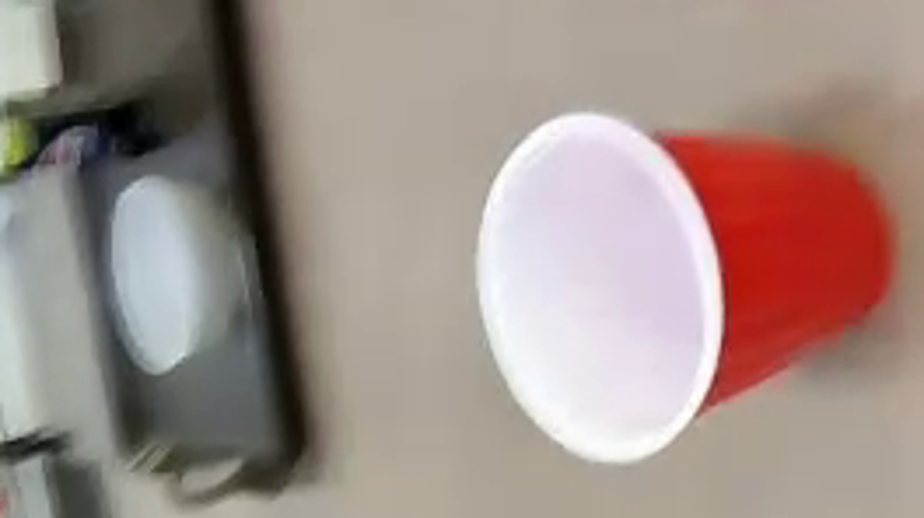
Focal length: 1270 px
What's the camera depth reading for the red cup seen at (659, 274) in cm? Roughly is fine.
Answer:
That's 41 centimetres.
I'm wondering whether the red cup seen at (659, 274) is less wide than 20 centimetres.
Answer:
Yes.
